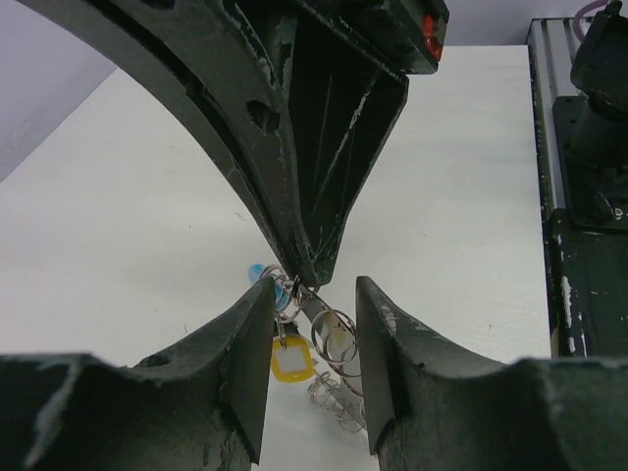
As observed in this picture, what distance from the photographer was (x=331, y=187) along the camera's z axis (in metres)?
0.131

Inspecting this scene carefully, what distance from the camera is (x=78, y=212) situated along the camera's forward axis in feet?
1.573

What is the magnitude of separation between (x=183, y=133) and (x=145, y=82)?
1.614 ft

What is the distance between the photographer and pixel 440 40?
0.115 m

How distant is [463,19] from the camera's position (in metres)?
0.601

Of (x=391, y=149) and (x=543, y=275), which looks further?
(x=391, y=149)

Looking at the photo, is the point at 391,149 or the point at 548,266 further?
the point at 391,149

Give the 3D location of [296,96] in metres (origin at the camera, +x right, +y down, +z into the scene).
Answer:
(-0.006, -0.037, 0.103)

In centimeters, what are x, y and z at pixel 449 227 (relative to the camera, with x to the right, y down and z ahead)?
(12.8, -0.7, 37.6)

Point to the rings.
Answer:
(335, 340)

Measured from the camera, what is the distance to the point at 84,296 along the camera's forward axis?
395 millimetres

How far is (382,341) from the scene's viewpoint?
0.280 ft

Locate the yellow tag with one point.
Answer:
(290,360)

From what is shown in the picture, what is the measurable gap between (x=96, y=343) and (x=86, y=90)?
522 millimetres

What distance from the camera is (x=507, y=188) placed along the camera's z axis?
0.394 metres

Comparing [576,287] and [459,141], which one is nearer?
[576,287]

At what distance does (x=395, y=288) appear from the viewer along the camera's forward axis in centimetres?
34.5

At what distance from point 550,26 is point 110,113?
69.6cm

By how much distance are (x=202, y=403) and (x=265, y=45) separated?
0.064 metres
